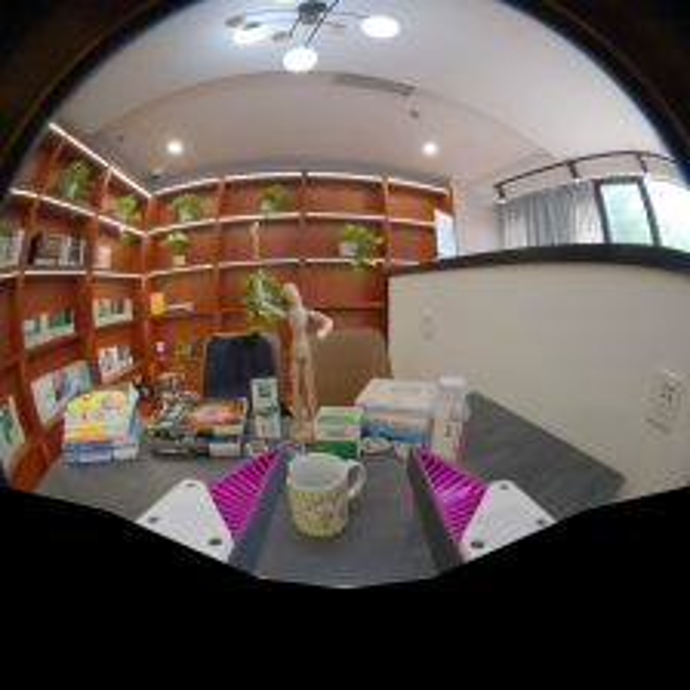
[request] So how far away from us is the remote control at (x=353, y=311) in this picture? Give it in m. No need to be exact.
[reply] Not found.
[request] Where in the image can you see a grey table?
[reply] (x=556, y=454)
